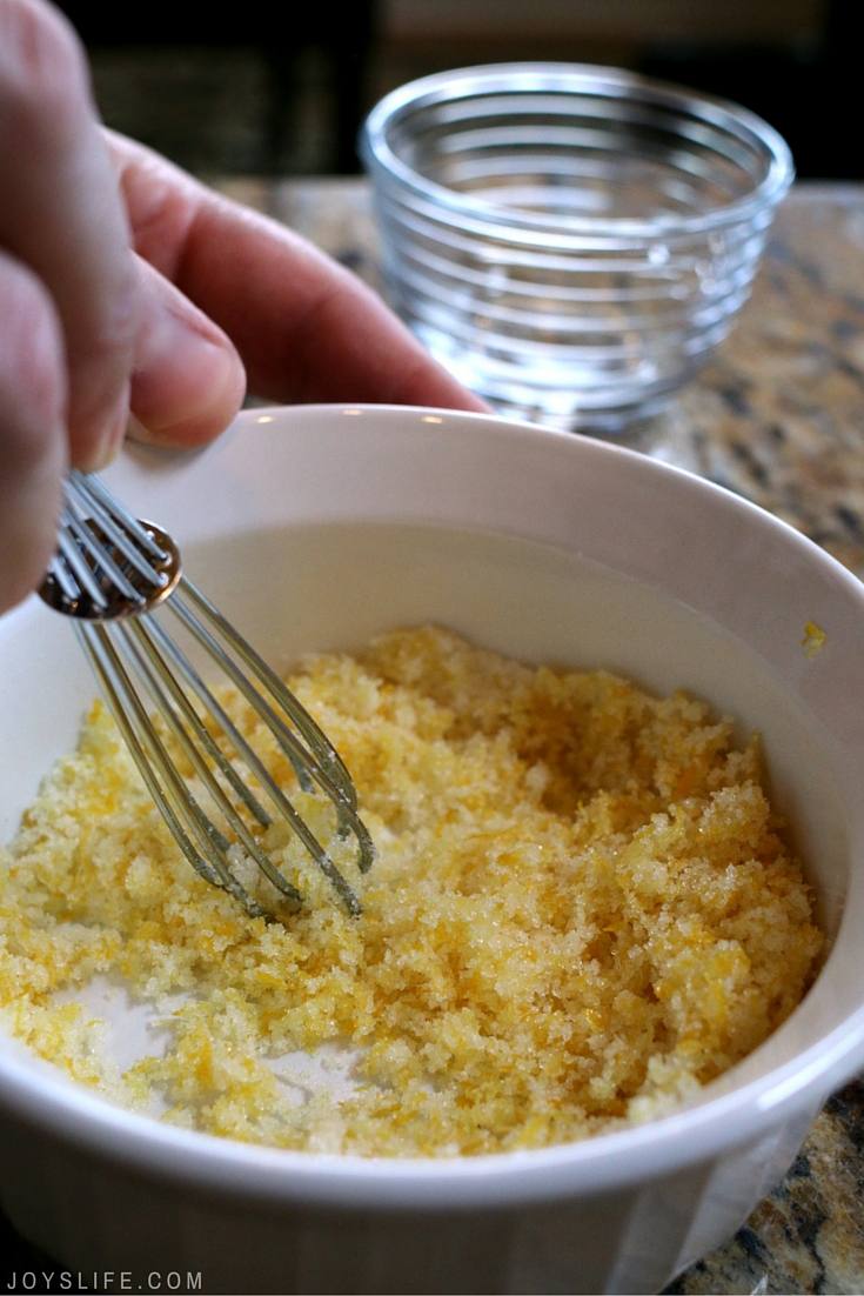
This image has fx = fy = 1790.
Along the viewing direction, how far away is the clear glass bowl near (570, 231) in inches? 14 in.
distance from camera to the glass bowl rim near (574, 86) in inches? 16 in.
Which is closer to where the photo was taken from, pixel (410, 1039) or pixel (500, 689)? Pixel (410, 1039).
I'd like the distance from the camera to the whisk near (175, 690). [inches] 9 in.
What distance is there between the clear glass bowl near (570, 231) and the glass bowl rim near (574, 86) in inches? 3 in.
